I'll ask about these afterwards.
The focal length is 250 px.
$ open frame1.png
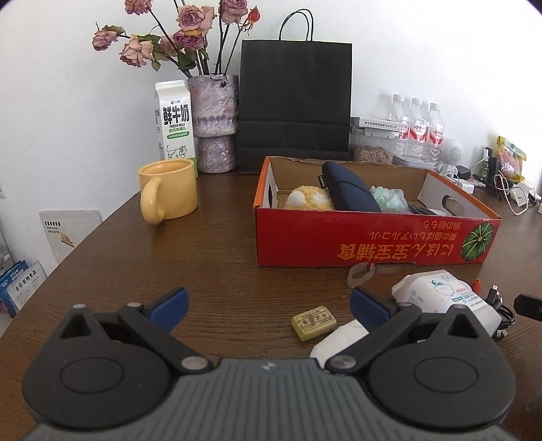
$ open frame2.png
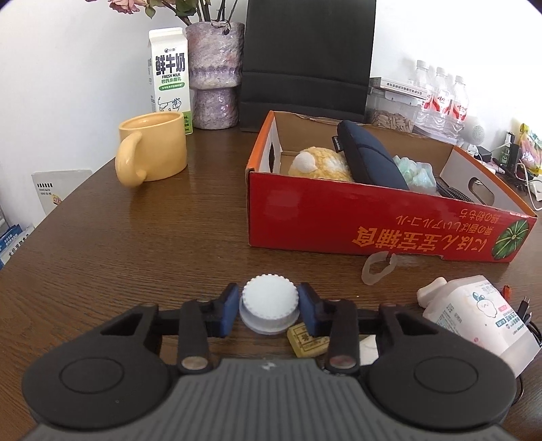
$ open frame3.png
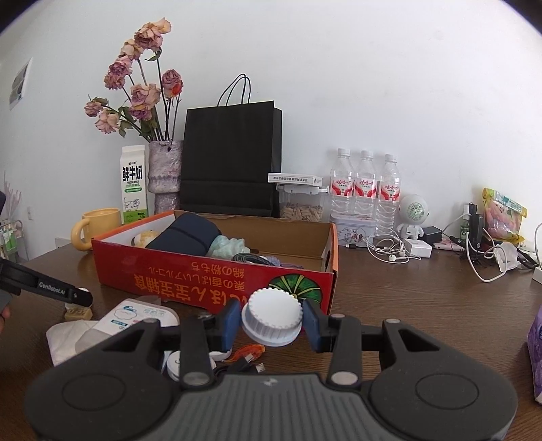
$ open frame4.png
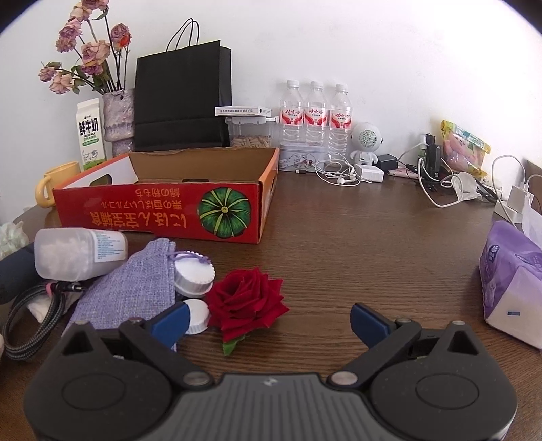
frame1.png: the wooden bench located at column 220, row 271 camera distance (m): 0.270
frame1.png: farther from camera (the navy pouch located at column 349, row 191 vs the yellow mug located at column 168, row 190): yellow mug
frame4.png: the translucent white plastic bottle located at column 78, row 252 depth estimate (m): 0.154
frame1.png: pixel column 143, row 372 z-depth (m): 0.051
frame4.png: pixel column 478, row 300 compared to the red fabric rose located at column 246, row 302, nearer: red fabric rose located at column 246, row 302
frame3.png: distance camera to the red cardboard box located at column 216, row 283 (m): 0.258
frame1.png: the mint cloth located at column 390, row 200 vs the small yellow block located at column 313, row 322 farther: mint cloth
